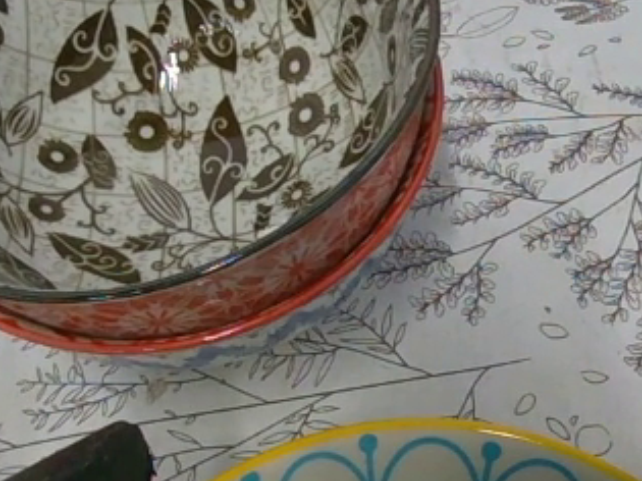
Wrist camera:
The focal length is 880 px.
[request] is the spot at pixel column 121, row 406 nearer to camera compared to the spot at pixel column 223, row 274
Answer yes or no.
[reply] No
[request] Quick one: depth of the spot at pixel column 231, row 308 (centimeters)? Tell me briefly.
[reply] 15.9cm.
[request] Estimate the distance between the camera and the spot at pixel column 245, row 396. Use centimeters. Tell me briefly.
[reply] Approximately 21.5cm.
[request] How far is the spot at pixel column 302, row 178 away from the spot at pixel column 121, row 406 (centimeters)? Answer in a sentence.
[reply] It's about 7.1cm.
[request] the depth at the spot at pixel column 302, row 178 (centimeters)? Tell me briefly.
[reply] About 21.4cm from the camera.
[request] Could you work out the distance between the spot at pixel column 245, row 396 and the spot at pixel column 223, row 274 (centimeters)? Tell me briefly.
[reply] Approximately 7.6cm.
[request] What's the camera depth reading for the spot at pixel column 86, row 223 (centimeters)? Tell me briefly.
[reply] Estimated at 21.5cm.
